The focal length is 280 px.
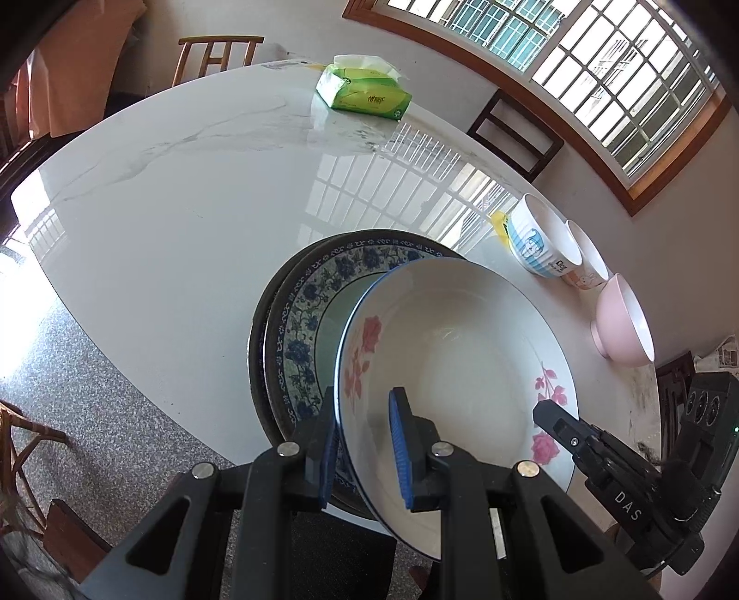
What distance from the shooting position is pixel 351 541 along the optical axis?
0.772ft

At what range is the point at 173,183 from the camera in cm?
18.7

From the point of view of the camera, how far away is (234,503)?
2.48 inches

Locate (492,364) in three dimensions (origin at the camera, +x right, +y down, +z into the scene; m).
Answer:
(0.085, 0.030, 0.175)

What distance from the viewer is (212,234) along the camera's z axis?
0.18 metres

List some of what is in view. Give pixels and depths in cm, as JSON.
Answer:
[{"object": "rose plate", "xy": [462, 351], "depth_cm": 16.8}, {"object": "blue-patterned plate", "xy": [300, 333], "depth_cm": 15.4}, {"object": "desk", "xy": [185, 222], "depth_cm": 17.7}]

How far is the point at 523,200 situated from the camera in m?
0.28

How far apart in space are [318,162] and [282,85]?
0.865ft

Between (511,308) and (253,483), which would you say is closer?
(253,483)

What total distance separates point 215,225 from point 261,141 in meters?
0.14

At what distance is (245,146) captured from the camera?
239mm

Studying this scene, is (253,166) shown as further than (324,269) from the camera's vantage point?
Yes

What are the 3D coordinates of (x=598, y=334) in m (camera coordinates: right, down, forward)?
(0.345, 0.023, 0.312)

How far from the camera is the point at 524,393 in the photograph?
0.578 ft

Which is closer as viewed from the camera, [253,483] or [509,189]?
[253,483]

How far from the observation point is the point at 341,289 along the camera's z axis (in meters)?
0.18

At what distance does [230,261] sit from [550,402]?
0.24m

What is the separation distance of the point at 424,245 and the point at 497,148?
1.04 metres
